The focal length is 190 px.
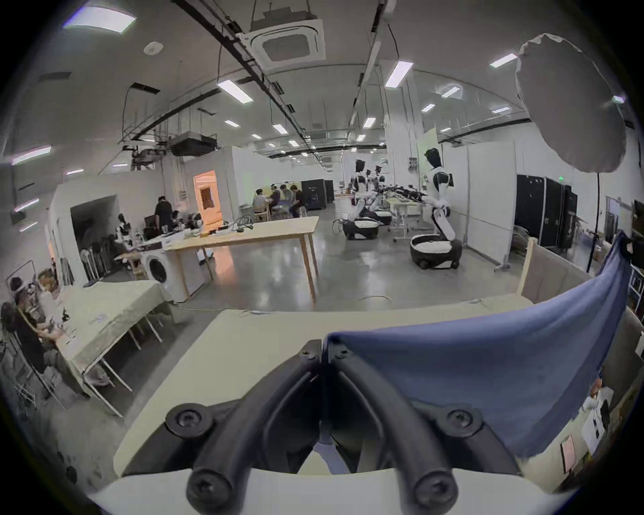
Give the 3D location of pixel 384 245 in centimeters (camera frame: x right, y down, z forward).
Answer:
(109.6, -21.8, 323.9)

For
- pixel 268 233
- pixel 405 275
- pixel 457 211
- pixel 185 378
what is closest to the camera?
pixel 185 378

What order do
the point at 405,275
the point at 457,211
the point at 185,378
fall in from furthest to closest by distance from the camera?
1. the point at 457,211
2. the point at 405,275
3. the point at 185,378

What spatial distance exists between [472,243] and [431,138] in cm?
196.7

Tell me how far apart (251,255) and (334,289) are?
7.128 ft

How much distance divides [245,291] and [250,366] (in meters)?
1.742

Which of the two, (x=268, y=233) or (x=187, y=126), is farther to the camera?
(x=187, y=126)

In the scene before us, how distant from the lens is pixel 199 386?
0.559m

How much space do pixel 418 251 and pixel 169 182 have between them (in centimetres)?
774.6

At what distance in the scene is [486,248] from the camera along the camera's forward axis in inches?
87.12

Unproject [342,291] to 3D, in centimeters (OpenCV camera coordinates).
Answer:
(22.5, 37.1, 207.4)

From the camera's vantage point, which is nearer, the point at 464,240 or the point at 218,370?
the point at 218,370

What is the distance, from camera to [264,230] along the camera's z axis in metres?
1.843

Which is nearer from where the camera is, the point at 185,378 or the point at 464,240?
the point at 185,378

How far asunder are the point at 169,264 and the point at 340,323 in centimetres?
211.1

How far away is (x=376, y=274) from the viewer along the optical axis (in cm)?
233.8

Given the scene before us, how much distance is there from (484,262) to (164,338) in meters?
4.136

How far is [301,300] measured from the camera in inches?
78.38

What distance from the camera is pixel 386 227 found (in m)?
4.366

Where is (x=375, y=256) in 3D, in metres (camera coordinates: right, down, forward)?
(0.823, -0.026, 2.876)

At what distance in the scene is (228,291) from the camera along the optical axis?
2.308m

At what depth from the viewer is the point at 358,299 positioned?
1888mm

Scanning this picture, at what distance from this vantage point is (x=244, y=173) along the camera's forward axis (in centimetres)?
616.5
